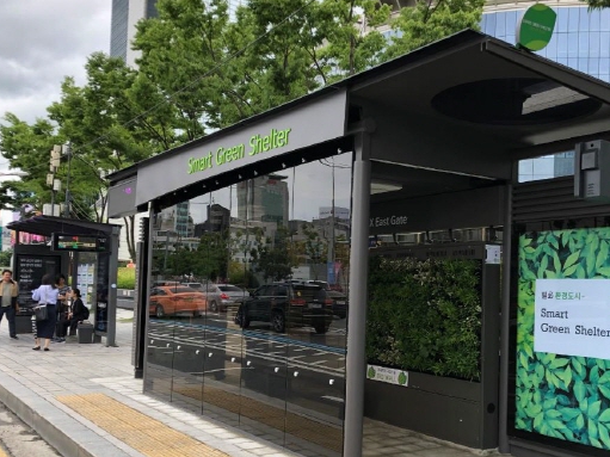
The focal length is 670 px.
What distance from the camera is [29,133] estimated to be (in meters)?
28.2

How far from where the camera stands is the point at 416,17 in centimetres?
1682

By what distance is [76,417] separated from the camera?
25.6 feet

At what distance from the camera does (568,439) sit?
5907mm

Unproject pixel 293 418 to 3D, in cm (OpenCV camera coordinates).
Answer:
(-11, 184, 646)

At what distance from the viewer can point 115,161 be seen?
24.8 meters

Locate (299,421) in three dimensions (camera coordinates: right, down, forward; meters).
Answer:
(-0.06, 1.85, 6.37)

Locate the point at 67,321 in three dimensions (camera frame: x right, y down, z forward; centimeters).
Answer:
(-603, 237, 1738)

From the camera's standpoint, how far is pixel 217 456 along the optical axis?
6.19 meters

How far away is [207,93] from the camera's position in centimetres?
1776

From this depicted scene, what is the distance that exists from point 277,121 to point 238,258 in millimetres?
1789

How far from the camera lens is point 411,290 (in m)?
7.49

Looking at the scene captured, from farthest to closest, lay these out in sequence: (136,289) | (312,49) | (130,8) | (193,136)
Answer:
1. (130,8)
2. (193,136)
3. (312,49)
4. (136,289)

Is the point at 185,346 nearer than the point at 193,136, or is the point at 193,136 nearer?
the point at 185,346

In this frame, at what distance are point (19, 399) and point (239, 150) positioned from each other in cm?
455

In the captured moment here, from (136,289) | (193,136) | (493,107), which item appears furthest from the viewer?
(193,136)

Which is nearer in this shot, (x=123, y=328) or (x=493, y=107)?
(x=493, y=107)

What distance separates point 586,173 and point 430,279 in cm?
285

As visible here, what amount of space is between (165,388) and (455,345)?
4254mm

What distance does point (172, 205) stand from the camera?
972 cm

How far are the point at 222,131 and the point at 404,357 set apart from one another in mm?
3257

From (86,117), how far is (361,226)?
18645 mm

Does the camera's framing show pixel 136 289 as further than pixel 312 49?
No
